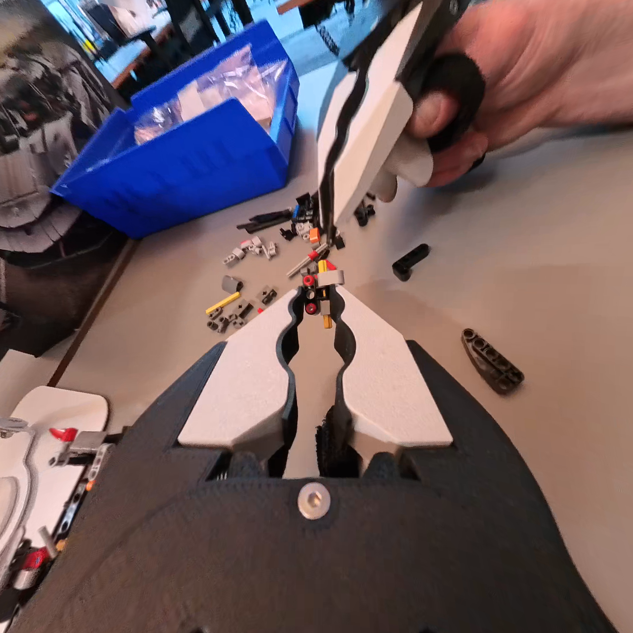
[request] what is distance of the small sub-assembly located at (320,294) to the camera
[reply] approximately 0.153 m
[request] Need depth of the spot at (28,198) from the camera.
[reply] approximately 0.315 m
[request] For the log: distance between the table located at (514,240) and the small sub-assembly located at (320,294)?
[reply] approximately 0.147 m
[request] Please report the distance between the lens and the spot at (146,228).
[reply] approximately 0.386 m
